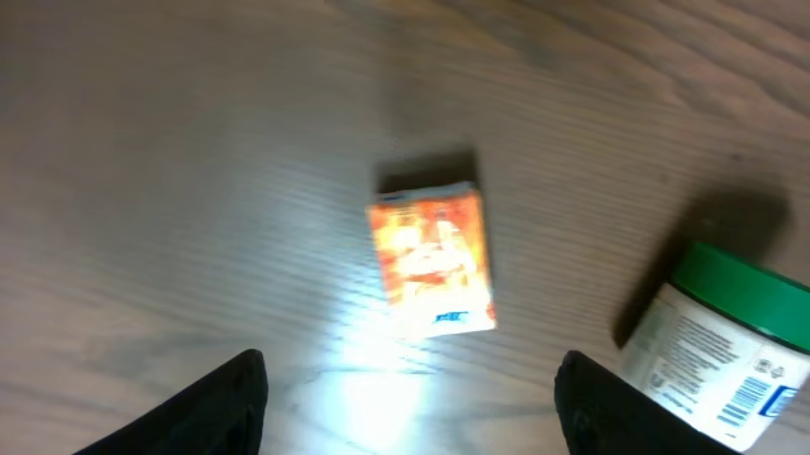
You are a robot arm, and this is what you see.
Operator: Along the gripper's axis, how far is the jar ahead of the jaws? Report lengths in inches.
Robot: 2.7 inches more.
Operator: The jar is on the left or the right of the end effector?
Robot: From what I can see, right.
